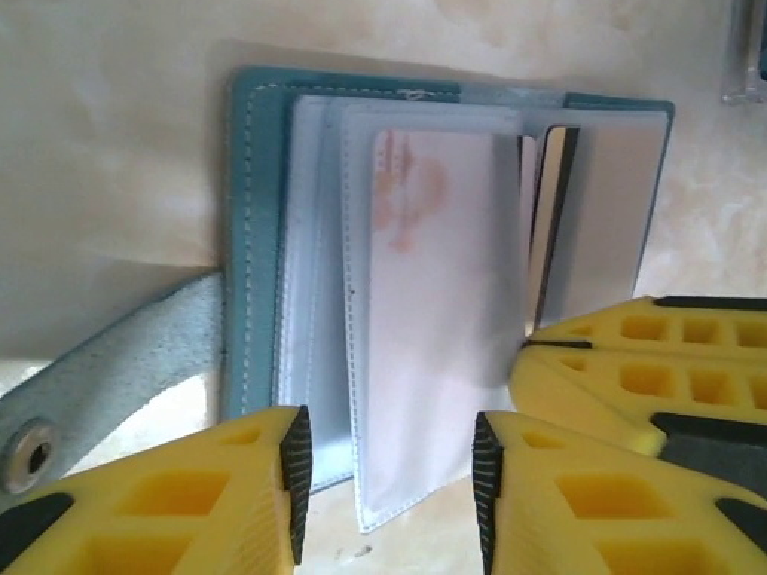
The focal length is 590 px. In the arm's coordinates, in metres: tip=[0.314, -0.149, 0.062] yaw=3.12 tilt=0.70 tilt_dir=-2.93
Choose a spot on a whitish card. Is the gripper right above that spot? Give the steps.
Whitish card: pixel (421, 234)
Where the gripper would land: (265, 333)
Gap right in the picture: about 0.036 m
Gap up in the picture: about 0.019 m
Picture right, in the arm's axes = (cos(yaw), sin(yaw)) = (cos(3.12), sin(3.12)) = (-1.000, 0.022)
Picture up, in the arm's axes = (-sin(yaw), cos(yaw)) = (-0.022, -1.000)
Move = gap right * picture right + gap up * picture up = 0.036 * (-1.000, 0.022) + 0.019 * (-0.022, -1.000) = (-0.036, -0.018) m
New position = tip + move = (0.314, -0.149) + (-0.036, -0.018) = (0.278, -0.167) m
Distance to move = sqrt((-0.036)^2 + (-0.018)^2) = 0.040 m
Lined up (within 0.02 m)? 0.040 >= 0.02, so no
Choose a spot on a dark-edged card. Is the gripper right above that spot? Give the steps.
Dark-edged card: pixel (553, 219)
Where the gripper would land: (265, 333)
Gap right in the picture: about 0.085 m
Gap up in the picture: about 0.013 m
Picture right, in the arm's axes = (cos(yaw), sin(yaw)) = (cos(3.12), sin(3.12)) = (-1.000, 0.022)
Picture up, in the arm's axes = (-sin(yaw), cos(yaw)) = (-0.022, -1.000)
Move = gap right * picture right + gap up * picture up = 0.085 * (-1.000, 0.022) + 0.013 * (-0.022, -1.000) = (-0.085, -0.011) m
New position = tip + move = (0.314, -0.149) + (-0.085, -0.011) = (0.229, -0.160) m
Distance to move = sqrt((-0.085)^2 + (-0.011)^2) = 0.086 m
Lined up (within 0.02 m)? 0.086 >= 0.02, so no
